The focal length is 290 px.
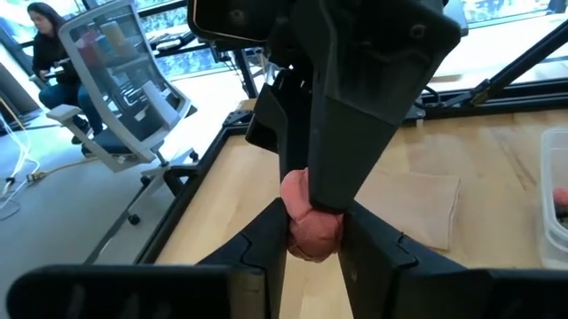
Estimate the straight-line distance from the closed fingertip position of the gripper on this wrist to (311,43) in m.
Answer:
0.066

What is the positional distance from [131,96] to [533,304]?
1660 mm

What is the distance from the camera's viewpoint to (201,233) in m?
0.465

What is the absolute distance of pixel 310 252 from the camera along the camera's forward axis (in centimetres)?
9.6

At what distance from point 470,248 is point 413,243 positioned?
0.342 metres

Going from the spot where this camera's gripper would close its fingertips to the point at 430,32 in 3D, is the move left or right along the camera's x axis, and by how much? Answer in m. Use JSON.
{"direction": "right", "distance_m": 0.041}

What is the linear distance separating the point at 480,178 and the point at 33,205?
2.983 m

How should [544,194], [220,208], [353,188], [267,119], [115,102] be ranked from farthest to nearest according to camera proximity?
[115,102] → [220,208] → [544,194] → [267,119] → [353,188]

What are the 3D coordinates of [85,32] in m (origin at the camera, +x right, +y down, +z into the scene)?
(-0.832, -0.540, 1.177)

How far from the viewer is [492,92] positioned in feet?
1.613

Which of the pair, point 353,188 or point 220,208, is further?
point 220,208

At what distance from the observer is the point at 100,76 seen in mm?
1280

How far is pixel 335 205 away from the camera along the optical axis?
0.305 feet

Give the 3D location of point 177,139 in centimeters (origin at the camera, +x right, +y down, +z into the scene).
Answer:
(-85.2, -18.1, 225.2)

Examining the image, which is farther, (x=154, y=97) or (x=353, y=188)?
(x=154, y=97)

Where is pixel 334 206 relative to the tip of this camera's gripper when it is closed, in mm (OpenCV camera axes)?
(5, -5, -16)

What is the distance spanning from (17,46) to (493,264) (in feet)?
17.634

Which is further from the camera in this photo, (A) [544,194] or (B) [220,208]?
(B) [220,208]

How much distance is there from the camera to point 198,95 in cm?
300.3

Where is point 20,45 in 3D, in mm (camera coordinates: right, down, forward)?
(-3525, -1554, 3783)

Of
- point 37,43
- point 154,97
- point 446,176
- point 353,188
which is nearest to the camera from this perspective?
point 353,188

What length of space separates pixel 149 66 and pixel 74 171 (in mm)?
1645

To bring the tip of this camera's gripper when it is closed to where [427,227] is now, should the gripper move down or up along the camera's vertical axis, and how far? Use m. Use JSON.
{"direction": "down", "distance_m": 0.064}

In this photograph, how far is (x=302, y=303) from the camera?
1.115ft

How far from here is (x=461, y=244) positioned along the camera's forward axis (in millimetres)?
349

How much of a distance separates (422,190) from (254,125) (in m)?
0.307

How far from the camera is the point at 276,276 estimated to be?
7.7 cm
